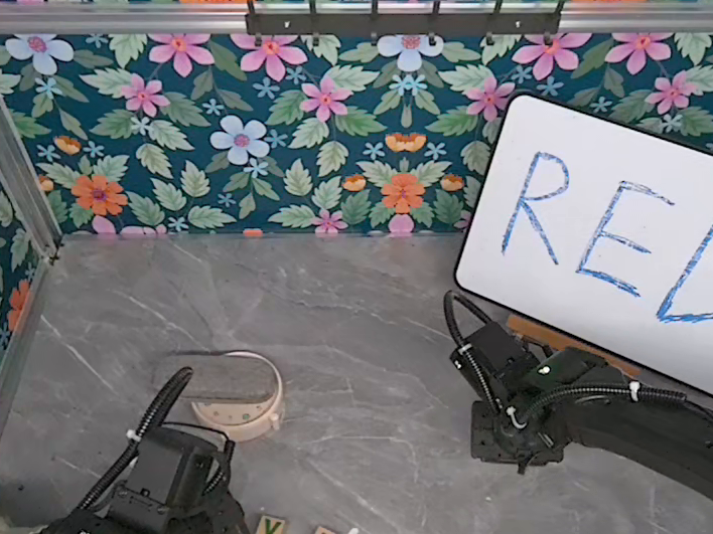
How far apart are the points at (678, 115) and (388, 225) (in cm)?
47.6
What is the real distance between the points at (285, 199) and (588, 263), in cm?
49.4
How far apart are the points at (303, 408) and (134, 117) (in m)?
0.496
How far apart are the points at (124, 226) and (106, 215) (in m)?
0.034
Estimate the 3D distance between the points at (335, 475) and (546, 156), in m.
0.503
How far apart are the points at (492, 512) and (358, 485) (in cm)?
17.4
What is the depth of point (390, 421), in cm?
101.2
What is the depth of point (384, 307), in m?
1.141
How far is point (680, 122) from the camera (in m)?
1.101
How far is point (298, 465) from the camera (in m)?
0.973
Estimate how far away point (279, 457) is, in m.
0.978
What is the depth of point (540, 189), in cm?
98.1
